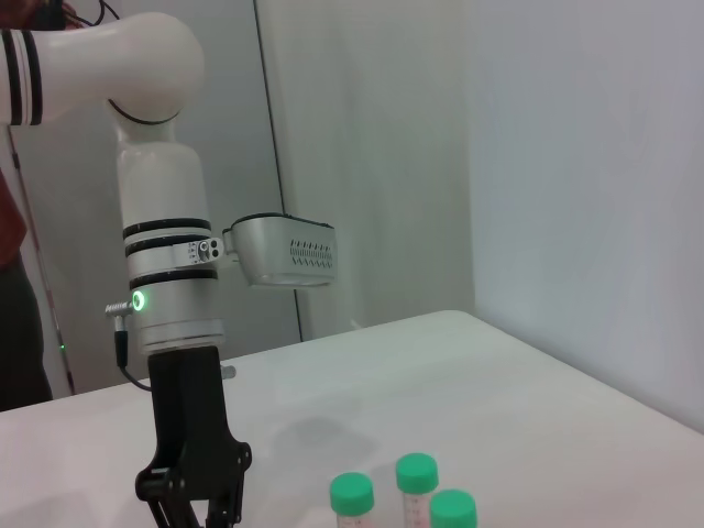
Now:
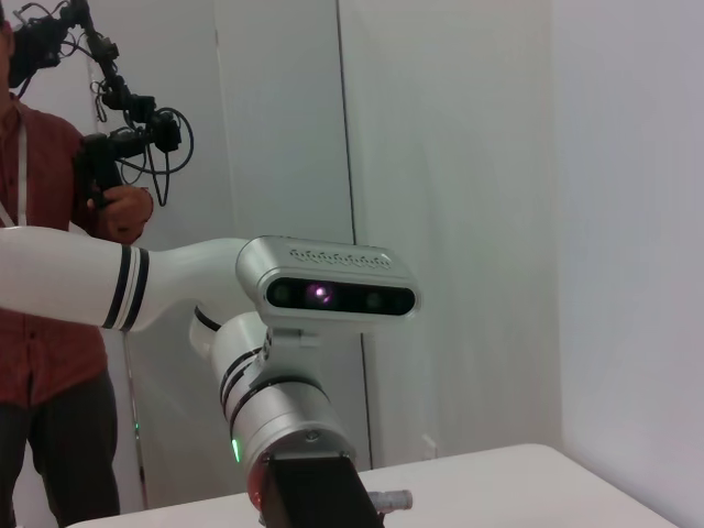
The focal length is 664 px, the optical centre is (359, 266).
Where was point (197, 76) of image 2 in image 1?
out of view
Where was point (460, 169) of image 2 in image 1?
[372, 48]
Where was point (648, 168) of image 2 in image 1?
[548, 23]
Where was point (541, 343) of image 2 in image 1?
[456, 220]
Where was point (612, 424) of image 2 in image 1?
[517, 283]
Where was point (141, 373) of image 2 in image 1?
[58, 281]
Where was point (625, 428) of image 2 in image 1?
[529, 285]
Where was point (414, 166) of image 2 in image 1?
[326, 48]
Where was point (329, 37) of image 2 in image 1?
out of view
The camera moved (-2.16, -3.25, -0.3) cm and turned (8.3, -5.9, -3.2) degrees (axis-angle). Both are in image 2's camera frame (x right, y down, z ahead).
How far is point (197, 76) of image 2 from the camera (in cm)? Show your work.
In image 1: out of view, so can't triangulate
Depth ≈ 177.8 cm
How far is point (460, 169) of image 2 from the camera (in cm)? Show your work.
In image 1: (372, 48)
Lens distortion: small
With the camera's turn undone = (372, 48) rotated by (-8.3, 5.9, 3.2) degrees = (448, 152)
Disparity in y = 152 - 169 = -17 px
Pixels from centre = 152 - 266 = -114 px
Depth = (focal length × move down - pixels from centre × move ahead) / disparity = (664 × (-3.25) - (-114) × (-0.3)) / (-17) = (-2158 - 34.2) / (-17) = -2192.2 / (-17) = 129.0 cm
